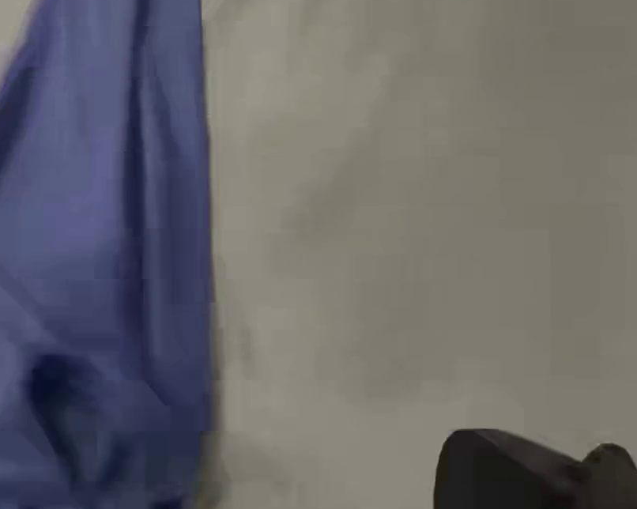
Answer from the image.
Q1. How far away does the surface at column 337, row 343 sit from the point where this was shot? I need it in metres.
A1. roughly 0.201 metres

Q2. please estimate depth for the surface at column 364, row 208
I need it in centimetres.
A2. roughly 21.3 centimetres

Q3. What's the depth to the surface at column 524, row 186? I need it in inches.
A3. roughly 9.0 inches

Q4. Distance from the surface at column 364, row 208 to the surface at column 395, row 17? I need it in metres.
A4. roughly 0.134 metres

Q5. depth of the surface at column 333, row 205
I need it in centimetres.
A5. roughly 21.3 centimetres

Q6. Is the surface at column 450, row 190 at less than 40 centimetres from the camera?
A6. yes

